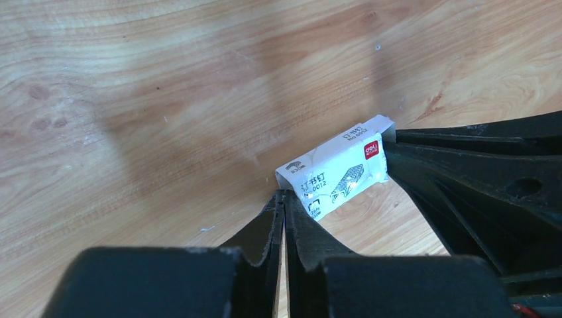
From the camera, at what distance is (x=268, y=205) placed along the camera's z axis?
11.9 centimetres

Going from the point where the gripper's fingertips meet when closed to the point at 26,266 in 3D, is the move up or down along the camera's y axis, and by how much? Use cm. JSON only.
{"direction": "down", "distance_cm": 2.4}

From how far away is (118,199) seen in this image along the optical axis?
11.9cm

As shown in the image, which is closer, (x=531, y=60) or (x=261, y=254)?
(x=261, y=254)

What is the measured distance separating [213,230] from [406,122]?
128 mm

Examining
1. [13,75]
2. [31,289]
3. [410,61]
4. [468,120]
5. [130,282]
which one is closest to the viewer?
[130,282]

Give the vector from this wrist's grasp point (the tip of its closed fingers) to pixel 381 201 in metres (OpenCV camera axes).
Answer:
(0.064, 0.009, 0.040)

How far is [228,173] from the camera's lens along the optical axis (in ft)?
0.447

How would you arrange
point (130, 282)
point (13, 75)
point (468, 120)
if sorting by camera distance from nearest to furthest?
point (130, 282) < point (13, 75) < point (468, 120)

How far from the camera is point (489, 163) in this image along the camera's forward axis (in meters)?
0.104

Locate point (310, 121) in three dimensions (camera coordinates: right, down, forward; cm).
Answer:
(1.2, -2.0, 14.6)

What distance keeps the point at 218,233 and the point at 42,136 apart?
0.082 metres

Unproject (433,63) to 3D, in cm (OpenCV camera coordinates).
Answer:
(8.7, -5.8, 16.8)

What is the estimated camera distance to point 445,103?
18.3cm

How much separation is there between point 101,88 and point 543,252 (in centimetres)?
16.6

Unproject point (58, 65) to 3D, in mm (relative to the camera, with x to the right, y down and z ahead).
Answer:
(-77, -33, 96)

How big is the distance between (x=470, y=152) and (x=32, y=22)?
162 mm

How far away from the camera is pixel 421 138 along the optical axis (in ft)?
0.452

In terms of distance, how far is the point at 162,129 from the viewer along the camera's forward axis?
117mm

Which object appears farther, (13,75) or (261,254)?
(13,75)

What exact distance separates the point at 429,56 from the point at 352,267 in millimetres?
169

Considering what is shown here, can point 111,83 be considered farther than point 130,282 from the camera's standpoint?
Yes

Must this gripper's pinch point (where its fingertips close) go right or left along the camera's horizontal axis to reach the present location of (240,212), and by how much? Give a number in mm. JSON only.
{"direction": "left", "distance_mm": 22}

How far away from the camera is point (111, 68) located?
10.3 centimetres

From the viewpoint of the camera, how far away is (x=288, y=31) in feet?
0.411

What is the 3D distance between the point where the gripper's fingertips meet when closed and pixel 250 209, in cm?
1.8
